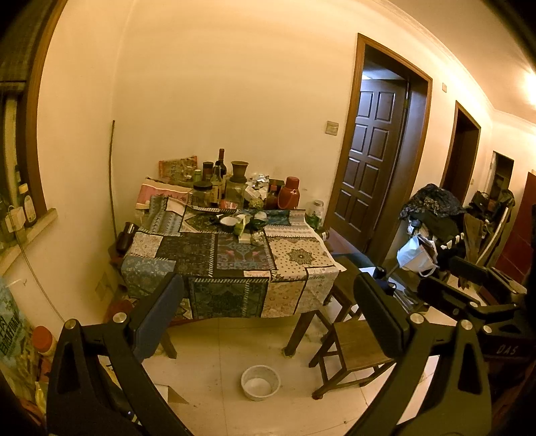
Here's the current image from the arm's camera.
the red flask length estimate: 0.156 m
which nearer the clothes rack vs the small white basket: the small white basket
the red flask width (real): 0.099 m
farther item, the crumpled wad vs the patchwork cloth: the crumpled wad
